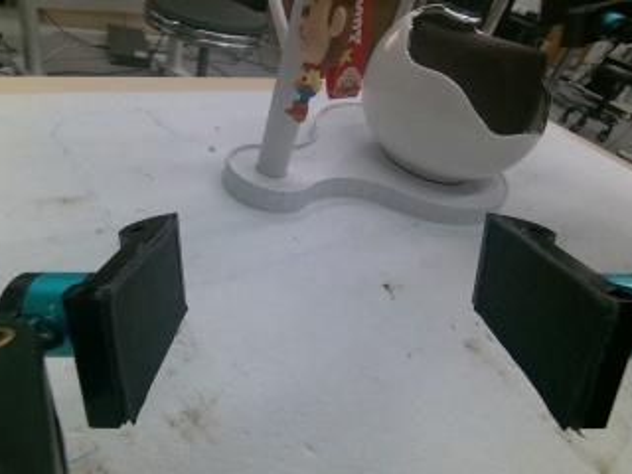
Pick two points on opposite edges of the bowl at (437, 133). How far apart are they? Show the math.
Actual size ≈ 10.9 cm
Edges: (417, 174), (487, 35)
Size in the image = √((487 − 417)² + (174 − 35)²) = 156 px
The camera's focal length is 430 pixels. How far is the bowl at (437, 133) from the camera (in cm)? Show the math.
Distance = focal length × actual size / size in the image = 430 × 10.9 / 156 = 30.0 cm
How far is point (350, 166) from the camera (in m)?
0.31
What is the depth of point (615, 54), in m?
3.51
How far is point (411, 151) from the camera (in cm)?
30.1
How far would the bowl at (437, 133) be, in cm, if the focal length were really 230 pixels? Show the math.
Distance = focal length × actual size / size in the image = 230 × 10.9 / 156 = 16.1 cm
